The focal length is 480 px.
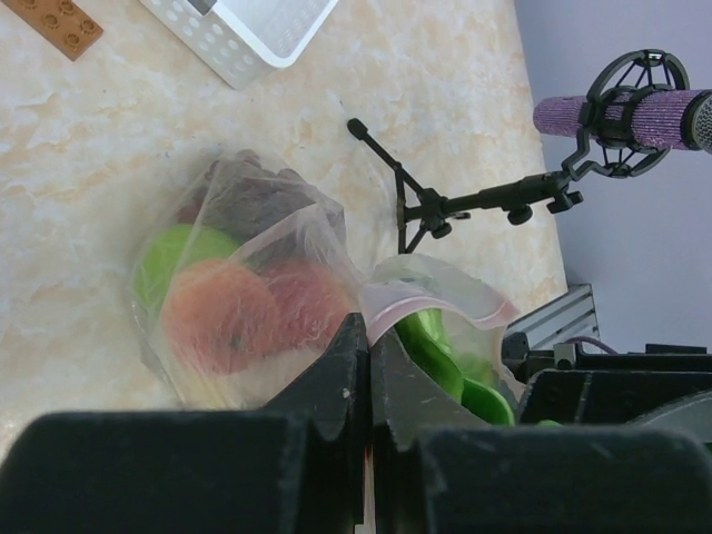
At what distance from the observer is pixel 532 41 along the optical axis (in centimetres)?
75.5

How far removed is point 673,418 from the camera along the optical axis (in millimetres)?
168

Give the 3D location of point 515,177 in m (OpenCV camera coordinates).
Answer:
(0.230, -0.129, 0.685)

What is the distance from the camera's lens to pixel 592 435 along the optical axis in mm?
34

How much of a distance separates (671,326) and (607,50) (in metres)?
0.42

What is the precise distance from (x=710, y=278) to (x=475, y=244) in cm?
34.1

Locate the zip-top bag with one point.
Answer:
(256,279)

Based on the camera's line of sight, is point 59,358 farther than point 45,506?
Yes

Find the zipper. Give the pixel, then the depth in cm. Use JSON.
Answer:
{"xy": [393, 304], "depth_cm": 13.8}

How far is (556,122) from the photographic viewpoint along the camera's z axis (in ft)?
1.46

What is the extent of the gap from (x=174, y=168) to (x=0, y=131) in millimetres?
113

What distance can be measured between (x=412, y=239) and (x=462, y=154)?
0.16m

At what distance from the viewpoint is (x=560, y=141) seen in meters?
0.74

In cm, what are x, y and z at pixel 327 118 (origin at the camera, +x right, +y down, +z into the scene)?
(-2.8, -15.0, 48.7)

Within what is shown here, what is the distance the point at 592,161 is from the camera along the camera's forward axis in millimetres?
384

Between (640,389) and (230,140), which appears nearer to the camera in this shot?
(640,389)

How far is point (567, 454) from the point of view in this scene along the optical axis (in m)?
0.03

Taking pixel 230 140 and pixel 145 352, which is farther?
pixel 230 140

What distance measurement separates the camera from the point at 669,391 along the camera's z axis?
18.8 centimetres
